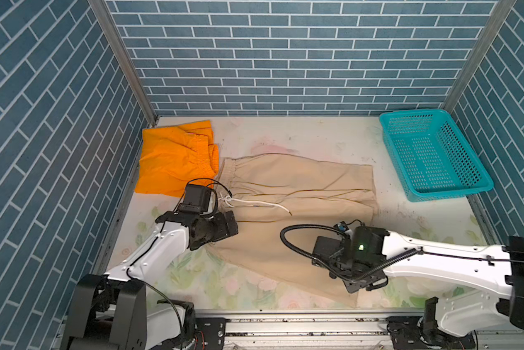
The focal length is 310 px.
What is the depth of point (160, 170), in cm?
102.0
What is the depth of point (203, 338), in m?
0.741
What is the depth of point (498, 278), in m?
0.429
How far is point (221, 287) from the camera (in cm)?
82.8
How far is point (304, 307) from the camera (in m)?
0.797
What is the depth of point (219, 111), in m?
1.269
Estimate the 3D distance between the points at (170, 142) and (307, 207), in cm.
53.6
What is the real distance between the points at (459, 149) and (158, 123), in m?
1.141
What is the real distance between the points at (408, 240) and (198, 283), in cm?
59.0
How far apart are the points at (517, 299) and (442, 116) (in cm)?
83.5
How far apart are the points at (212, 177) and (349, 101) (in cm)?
61.0
